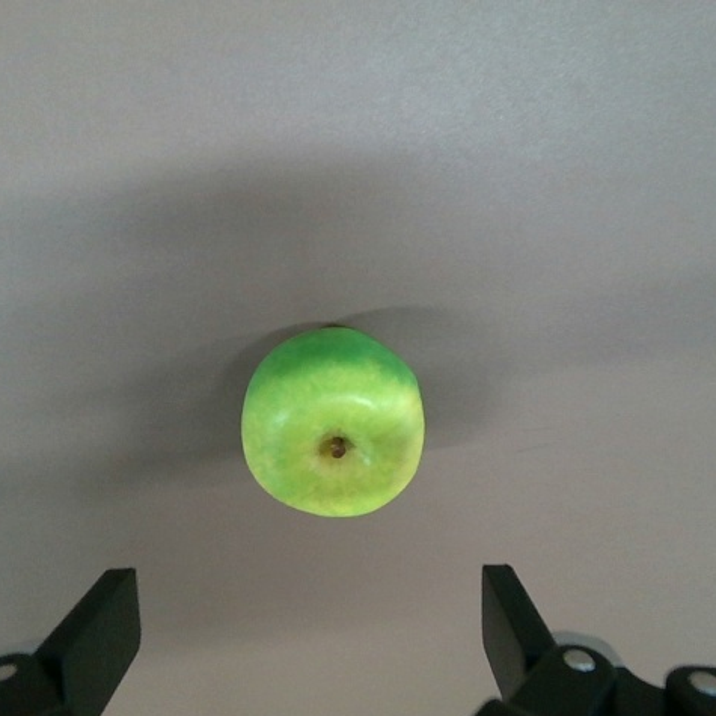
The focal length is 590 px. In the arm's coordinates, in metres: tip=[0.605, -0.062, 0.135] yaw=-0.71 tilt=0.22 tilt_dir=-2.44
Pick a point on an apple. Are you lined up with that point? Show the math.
Apple: at (333, 424)
Where the gripper would land: (327, 445)
Error right in the picture ~ 0.003 m
Error up in the picture ~ 0.010 m
Picture right, in the arm's axes = (cos(yaw), sin(yaw)) = (cos(-0.71), sin(-0.71)) = (0.758, -0.652)
Picture up, in the arm's axes = (-sin(yaw), cos(yaw)) = (0.652, 0.758)
Move = error right * picture right + error up * picture up = 0.003 * (0.758, -0.652) + 0.010 * (0.652, 0.758) = (0.009, 0.006) m
Goal = tip + move = (0.605, -0.062) + (0.009, 0.006) = (0.614, -0.056) m
Length of the move = sqrt(0.009**2 + 0.006**2) = 0.011 m
Lined up (within 0.02 m)? 0.011 < 0.02, so yes
